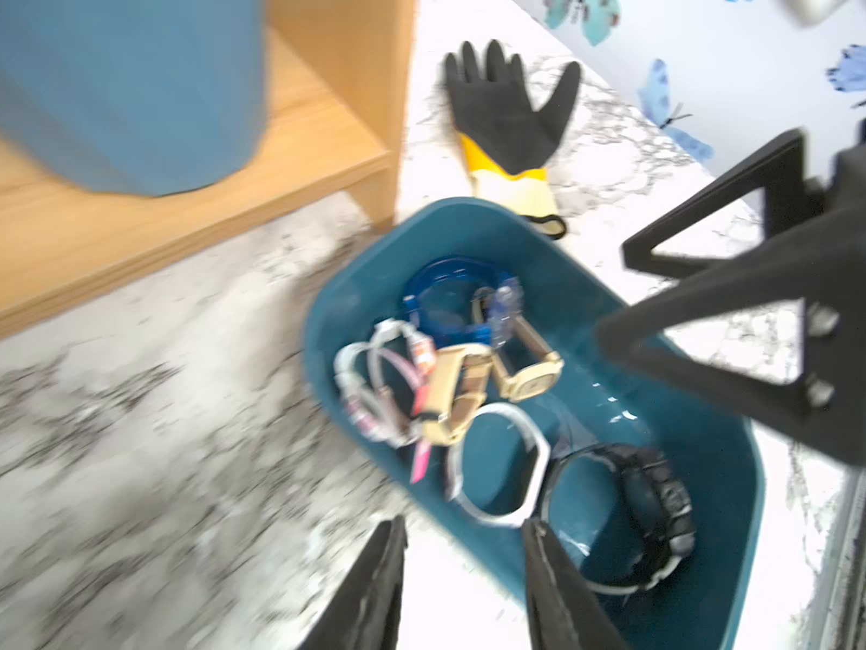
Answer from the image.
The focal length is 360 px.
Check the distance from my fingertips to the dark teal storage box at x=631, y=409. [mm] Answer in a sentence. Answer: The straight-line distance between the gripper tips and the dark teal storage box at x=631, y=409 is 208 mm.
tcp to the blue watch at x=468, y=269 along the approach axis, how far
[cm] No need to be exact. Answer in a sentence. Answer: Projected onto the approach axis, the distance from the fingertips to the blue watch at x=468, y=269 comes to 19 cm.
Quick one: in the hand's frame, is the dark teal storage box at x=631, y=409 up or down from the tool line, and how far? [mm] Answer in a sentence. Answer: In the gripper's frame, the vertical correction needed to align with the dark teal storage box at x=631, y=409 is 79 mm down.
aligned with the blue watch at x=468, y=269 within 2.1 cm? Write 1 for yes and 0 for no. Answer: 1
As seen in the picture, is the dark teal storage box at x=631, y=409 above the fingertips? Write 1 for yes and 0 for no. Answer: 1.
